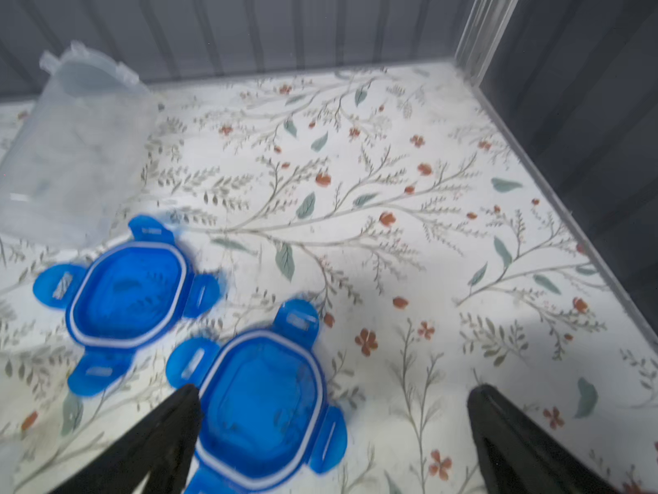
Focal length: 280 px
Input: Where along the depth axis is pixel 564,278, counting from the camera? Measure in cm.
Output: Maybe 23.5 cm.
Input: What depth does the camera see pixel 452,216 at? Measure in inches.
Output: The camera is 10.4 in from pixel 452,216.
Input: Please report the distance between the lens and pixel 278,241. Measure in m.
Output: It's 0.248 m away.
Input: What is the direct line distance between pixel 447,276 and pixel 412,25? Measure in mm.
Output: Looks like 345 mm.
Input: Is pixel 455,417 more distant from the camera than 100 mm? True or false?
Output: true
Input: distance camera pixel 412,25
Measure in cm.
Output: Around 37.9 cm.
